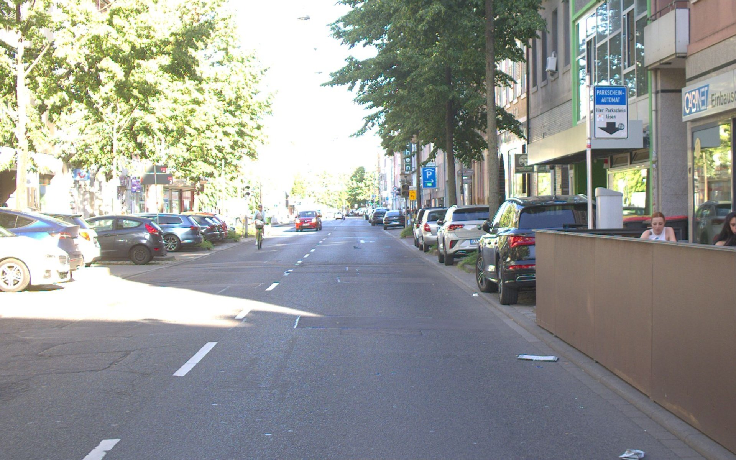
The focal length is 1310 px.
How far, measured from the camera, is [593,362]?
12841 millimetres

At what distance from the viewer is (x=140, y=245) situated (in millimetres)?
38706

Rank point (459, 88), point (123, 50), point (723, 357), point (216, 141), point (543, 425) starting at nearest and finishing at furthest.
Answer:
point (723, 357)
point (543, 425)
point (123, 50)
point (459, 88)
point (216, 141)

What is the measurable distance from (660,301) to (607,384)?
4.93 feet

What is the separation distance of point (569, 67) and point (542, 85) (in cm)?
574

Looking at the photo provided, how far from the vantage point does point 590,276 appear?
13528mm

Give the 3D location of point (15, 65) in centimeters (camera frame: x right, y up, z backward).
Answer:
(-834, 377, -3123)

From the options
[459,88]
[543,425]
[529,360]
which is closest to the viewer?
[543,425]

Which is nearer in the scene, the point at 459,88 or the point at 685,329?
the point at 685,329

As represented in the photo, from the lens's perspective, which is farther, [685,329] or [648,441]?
[685,329]

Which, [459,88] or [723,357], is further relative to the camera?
[459,88]

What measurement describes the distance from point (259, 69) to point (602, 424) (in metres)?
52.6

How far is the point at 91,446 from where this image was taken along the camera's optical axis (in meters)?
8.11

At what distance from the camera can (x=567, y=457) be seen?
8166 mm

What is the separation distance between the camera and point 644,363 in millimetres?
10757

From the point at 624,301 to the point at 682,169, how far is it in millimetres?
16871

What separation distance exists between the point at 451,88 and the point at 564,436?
3180 centimetres

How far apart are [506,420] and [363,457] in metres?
1.80

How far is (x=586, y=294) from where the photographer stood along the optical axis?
1368cm

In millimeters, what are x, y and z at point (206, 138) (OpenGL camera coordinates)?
(-6254, 3405, -51703)

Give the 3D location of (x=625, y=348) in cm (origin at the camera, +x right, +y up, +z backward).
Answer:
(232, -109, -1172)

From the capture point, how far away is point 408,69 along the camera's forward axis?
43.0m

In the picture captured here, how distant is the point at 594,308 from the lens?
1327 cm
